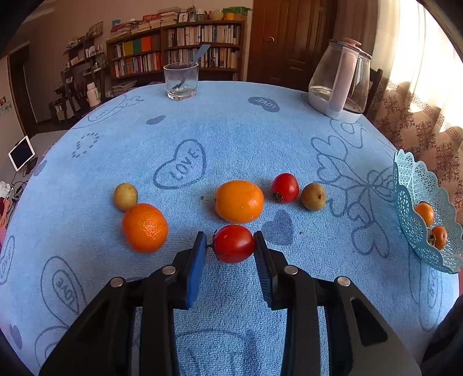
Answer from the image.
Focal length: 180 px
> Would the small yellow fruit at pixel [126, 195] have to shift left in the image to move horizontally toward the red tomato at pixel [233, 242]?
no
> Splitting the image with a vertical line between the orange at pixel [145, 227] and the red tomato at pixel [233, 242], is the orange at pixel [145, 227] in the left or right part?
left
